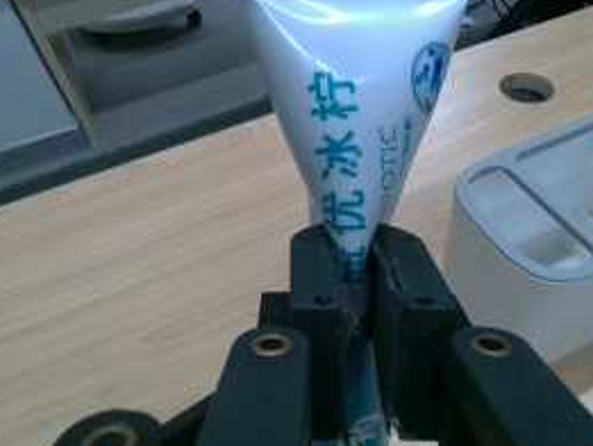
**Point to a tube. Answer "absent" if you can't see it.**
[364, 92]

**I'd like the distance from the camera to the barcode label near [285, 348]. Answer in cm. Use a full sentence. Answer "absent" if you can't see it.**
absent

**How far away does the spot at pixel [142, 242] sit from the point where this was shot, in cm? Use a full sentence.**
The spot at pixel [142, 242] is at a depth of 37.6 cm.

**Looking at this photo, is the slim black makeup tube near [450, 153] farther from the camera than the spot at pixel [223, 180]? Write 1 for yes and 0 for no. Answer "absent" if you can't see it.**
absent

